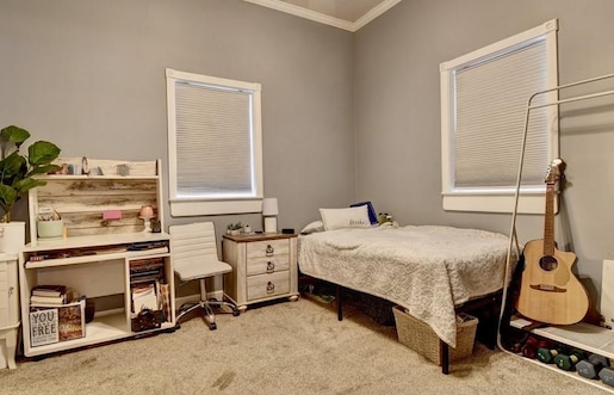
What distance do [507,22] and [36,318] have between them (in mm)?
4161

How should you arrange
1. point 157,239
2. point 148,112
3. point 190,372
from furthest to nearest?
point 148,112 > point 157,239 > point 190,372

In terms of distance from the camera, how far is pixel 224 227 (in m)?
3.59

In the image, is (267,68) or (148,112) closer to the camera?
(148,112)

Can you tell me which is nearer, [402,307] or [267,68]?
[402,307]

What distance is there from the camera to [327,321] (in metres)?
2.87

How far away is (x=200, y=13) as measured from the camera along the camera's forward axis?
3516 mm

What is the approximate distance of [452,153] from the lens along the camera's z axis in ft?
11.0

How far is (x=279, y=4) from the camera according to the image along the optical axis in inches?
155

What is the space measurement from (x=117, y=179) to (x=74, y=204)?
398 millimetres

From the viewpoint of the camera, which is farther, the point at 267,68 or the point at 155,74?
the point at 267,68

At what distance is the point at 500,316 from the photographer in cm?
228

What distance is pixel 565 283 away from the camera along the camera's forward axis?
2.13 meters

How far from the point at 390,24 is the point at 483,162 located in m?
1.98

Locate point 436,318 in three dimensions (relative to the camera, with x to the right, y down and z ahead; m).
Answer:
(0.76, 0.70, 1.98)

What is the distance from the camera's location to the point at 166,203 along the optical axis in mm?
3297

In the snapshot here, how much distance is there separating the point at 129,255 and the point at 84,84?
1.57 metres

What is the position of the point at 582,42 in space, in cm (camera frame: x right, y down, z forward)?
(192, -108, 242)

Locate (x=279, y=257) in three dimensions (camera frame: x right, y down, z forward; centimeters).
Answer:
(-27, 59, 335)

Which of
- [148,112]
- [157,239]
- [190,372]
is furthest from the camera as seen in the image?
[148,112]

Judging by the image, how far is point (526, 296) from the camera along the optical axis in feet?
7.40

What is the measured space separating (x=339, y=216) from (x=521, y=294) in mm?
1789

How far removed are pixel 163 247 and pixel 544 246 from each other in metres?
2.72
